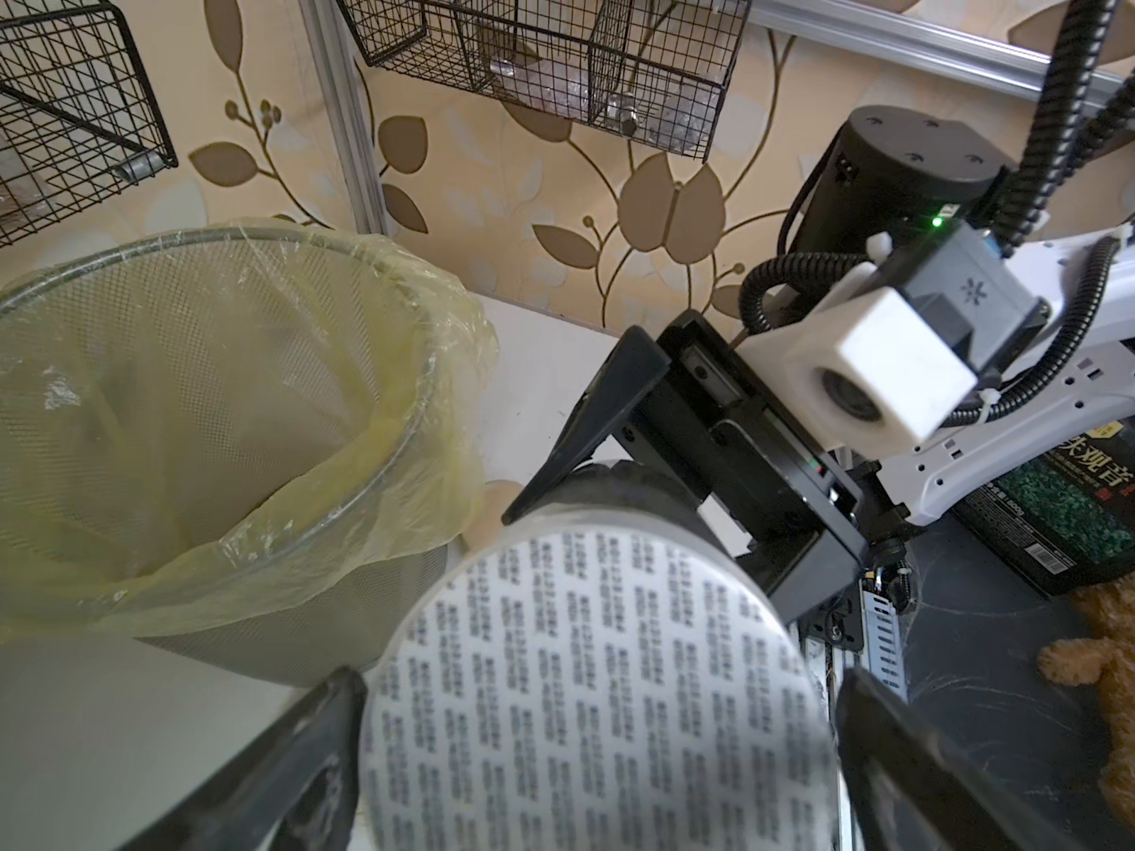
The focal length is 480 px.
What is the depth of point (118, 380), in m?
0.335
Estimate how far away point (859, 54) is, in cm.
48.3
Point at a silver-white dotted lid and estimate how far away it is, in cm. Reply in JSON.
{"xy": [593, 710], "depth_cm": 8.0}
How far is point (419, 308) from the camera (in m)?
0.321
